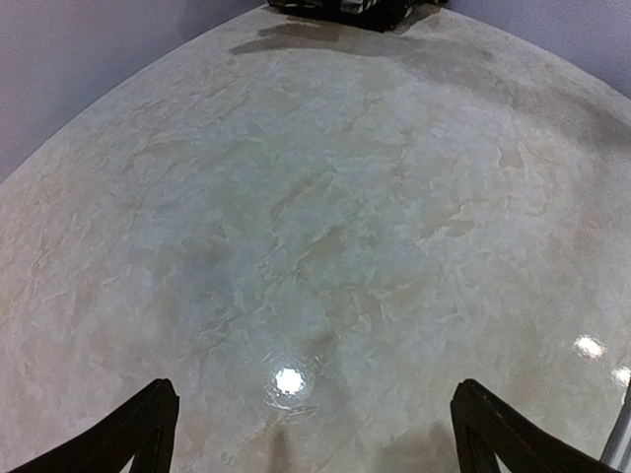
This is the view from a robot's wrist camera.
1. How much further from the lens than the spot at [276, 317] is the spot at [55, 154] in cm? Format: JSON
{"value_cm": 13.1}
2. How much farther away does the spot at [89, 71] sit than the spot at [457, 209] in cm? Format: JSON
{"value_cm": 13.6}
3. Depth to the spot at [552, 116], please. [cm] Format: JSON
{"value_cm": 32.1}
